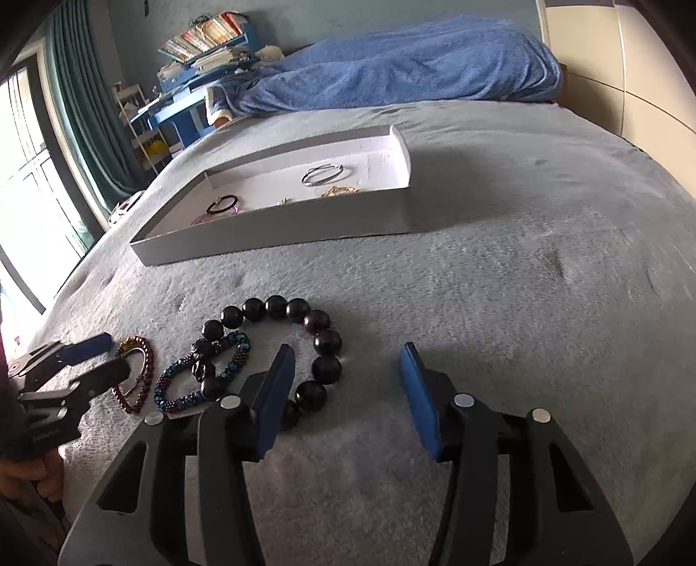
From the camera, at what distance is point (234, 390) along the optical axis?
127mm

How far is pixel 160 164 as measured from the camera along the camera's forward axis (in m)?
1.656

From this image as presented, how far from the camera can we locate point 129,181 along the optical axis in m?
1.413

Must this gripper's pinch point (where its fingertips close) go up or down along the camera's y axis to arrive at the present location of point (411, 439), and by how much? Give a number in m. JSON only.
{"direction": "down", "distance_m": 0.027}

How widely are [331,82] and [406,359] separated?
1025 millimetres

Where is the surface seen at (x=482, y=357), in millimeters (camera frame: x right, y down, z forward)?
(66, 34, 113)

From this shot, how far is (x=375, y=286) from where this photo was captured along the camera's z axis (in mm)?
161

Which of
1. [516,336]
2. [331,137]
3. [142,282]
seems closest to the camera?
[516,336]

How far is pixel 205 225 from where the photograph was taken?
7.80 inches

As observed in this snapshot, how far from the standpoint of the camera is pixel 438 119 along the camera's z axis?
0.433 meters

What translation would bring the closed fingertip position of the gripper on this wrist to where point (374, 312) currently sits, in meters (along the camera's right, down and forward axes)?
(0.015, -0.022, 0.018)

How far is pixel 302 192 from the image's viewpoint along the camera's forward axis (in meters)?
0.274

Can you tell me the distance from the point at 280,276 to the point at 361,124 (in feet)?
1.426

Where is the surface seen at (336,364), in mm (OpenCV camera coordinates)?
(-4, 37, 121)

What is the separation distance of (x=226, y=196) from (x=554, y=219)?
1.232ft

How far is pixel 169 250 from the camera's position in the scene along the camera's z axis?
0.224m

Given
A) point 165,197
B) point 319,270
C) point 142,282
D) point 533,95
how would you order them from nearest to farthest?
point 319,270 → point 142,282 → point 165,197 → point 533,95

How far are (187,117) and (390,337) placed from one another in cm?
219.9

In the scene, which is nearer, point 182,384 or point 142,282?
point 182,384

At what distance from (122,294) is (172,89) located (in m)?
1.664

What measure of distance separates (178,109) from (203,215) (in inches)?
60.77

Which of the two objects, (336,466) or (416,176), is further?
(416,176)

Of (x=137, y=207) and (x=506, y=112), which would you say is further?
(x=506, y=112)

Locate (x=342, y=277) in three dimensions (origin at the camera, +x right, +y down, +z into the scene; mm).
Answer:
(-1, -6, 172)

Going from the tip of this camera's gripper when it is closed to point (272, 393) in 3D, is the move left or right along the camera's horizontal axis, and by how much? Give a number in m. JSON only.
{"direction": "left", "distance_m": 0.026}

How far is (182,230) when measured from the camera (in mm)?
202

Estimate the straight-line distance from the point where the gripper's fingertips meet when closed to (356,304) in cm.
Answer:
3.6
